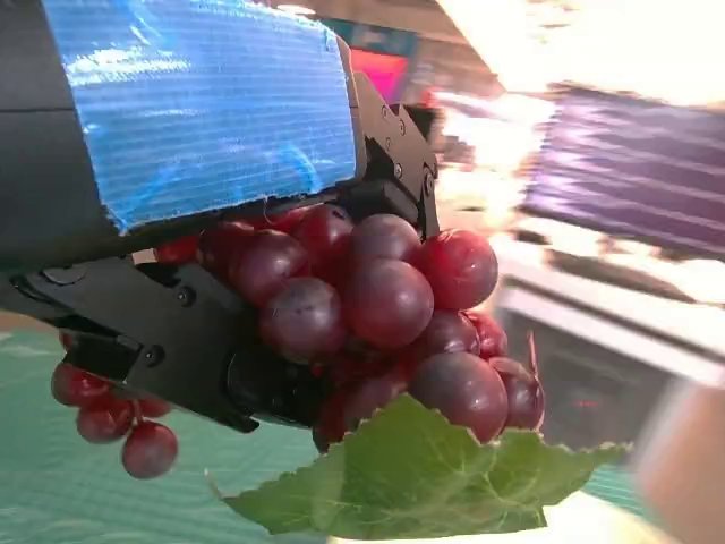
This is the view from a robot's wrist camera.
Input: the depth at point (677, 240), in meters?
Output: 1.205 meters.
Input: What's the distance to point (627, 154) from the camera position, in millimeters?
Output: 1178 millimeters.
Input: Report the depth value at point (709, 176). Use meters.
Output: 1.134 meters.
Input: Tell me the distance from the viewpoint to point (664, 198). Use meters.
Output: 1.184 meters.
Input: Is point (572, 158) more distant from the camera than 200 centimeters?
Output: No.
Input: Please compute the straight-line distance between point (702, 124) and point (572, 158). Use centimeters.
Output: 30.1 centimeters.
